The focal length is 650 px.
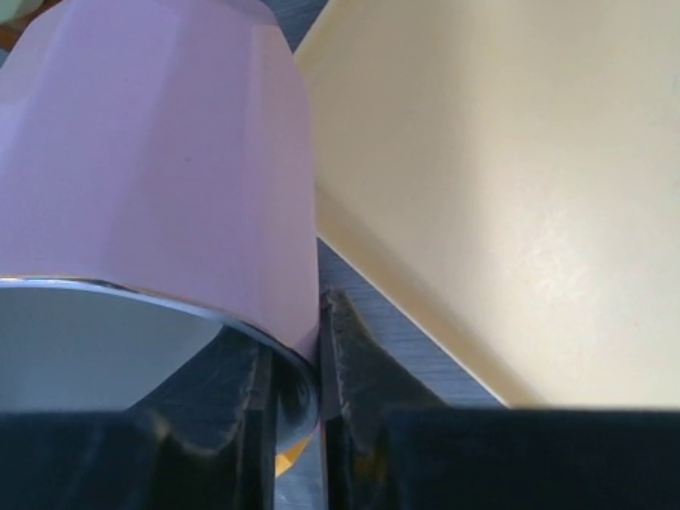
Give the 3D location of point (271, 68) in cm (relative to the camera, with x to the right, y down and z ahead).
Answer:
(-1.6, -4.2, 14.6)

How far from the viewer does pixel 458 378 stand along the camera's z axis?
290 mm

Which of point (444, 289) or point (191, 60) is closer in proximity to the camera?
point (191, 60)

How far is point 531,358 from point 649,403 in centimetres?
4.6

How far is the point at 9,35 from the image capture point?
0.958ft

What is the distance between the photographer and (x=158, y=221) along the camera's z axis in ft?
0.34

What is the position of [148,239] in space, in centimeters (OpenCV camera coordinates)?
(-3.0, -0.2, 10.0)

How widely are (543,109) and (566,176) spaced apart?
2.6 centimetres

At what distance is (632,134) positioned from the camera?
22.5cm

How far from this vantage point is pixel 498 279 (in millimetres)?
264

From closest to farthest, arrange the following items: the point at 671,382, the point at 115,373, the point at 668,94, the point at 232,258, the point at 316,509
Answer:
the point at 232,258 → the point at 115,373 → the point at 668,94 → the point at 671,382 → the point at 316,509

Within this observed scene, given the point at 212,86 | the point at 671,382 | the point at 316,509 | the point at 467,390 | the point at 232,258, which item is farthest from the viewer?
the point at 316,509

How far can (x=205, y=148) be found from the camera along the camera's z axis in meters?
0.12

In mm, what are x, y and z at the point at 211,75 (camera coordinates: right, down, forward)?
(-26, -36, 129)

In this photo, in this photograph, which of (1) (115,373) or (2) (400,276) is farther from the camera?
(2) (400,276)

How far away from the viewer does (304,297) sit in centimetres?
11.7

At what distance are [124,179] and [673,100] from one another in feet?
0.61

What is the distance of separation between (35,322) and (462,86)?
0.17 m

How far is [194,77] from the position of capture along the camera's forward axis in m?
0.13

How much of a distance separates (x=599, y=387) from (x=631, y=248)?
6.0cm

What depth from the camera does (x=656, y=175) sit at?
8.96 inches

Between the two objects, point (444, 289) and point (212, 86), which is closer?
point (212, 86)

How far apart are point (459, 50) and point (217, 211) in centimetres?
15.5
